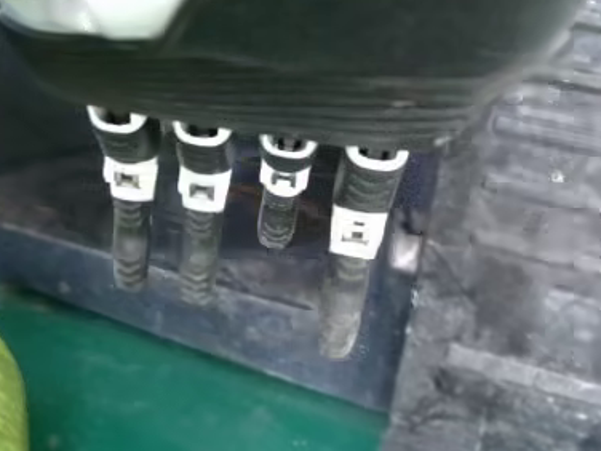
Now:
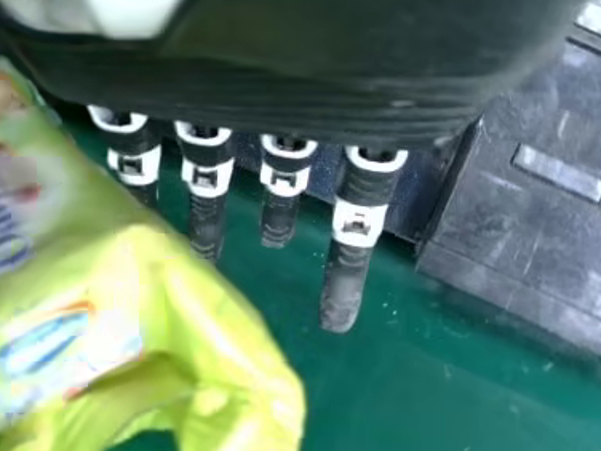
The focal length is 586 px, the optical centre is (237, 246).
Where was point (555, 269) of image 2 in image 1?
[504, 449]
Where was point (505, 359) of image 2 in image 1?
out of view
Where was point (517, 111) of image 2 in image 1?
[440, 318]
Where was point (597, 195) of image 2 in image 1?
[531, 383]
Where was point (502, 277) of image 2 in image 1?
out of view
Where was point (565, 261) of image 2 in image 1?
[512, 441]
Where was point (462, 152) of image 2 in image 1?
[399, 356]
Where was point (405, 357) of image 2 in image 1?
out of view
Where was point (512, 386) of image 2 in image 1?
out of view
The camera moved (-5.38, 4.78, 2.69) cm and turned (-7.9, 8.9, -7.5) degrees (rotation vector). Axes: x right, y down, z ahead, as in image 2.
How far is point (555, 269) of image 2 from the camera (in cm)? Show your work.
In image 1: (504, 449)
Lens distortion: too large to triangulate
Estimated depth ≈ 18.5 cm
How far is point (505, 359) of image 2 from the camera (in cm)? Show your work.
In image 1: out of view, so can't triangulate
Estimated depth ≈ 19.5 cm
